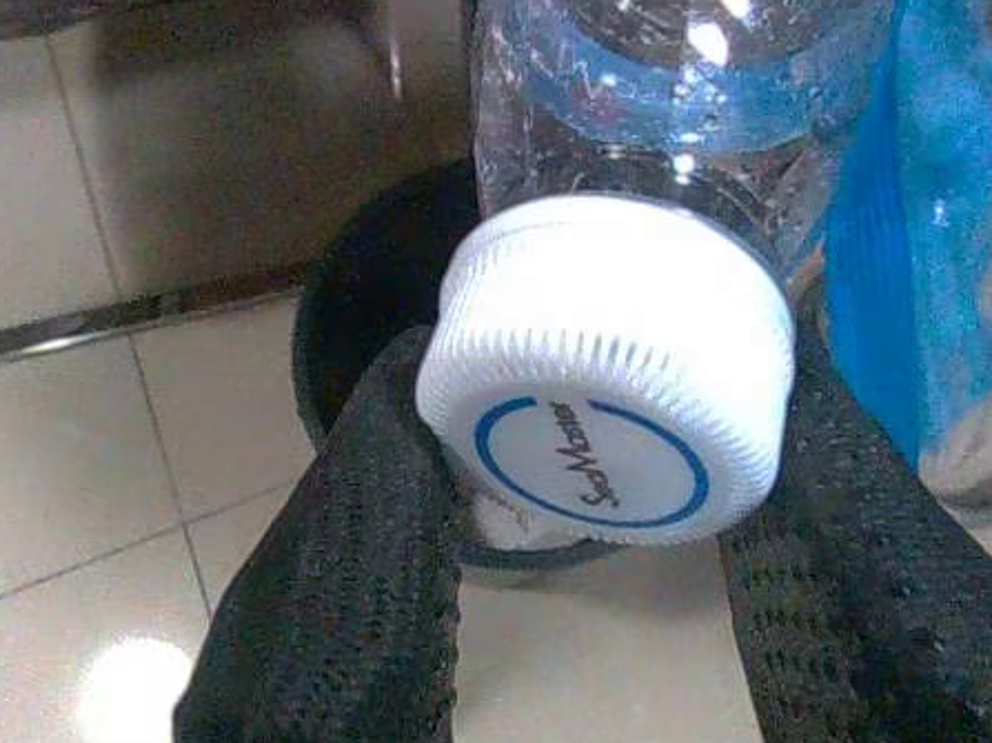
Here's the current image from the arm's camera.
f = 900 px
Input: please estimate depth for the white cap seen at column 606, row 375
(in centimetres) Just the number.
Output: 6.2
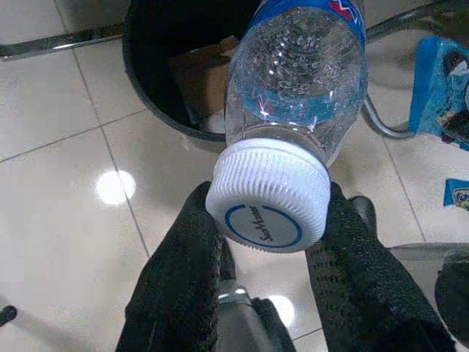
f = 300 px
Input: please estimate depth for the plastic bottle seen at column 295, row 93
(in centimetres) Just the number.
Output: 9.5
